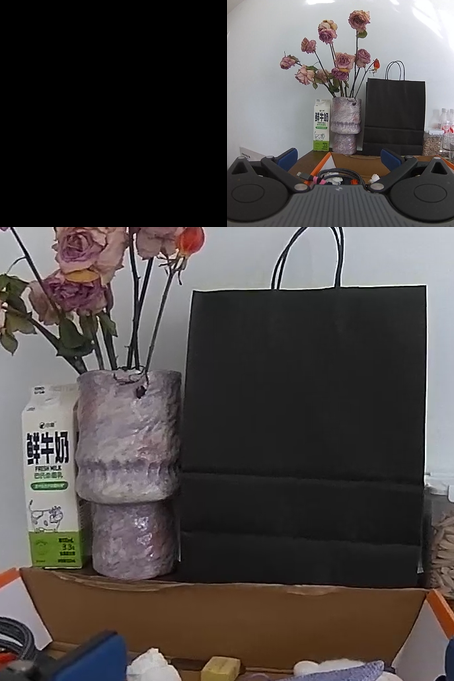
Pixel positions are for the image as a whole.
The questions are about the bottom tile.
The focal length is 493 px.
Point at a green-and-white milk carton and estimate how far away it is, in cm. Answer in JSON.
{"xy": [53, 479], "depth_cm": 56.3}
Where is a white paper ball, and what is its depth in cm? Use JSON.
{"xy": [155, 678], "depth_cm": 31.2}
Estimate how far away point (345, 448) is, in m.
0.492
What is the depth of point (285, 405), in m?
0.498
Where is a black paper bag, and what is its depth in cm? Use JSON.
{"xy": [304, 439], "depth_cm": 50.0}
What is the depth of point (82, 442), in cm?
52.8
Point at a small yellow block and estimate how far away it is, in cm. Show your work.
Pixel: (219, 671)
Edges: (199, 672), (241, 672)
Size in pixels = 241 − 199 = 42 px
Physical size ≈ 3.0 cm
Depth = focal length × physical size / size in pixels = 493 × 3.0 / 42 = 35.2 cm
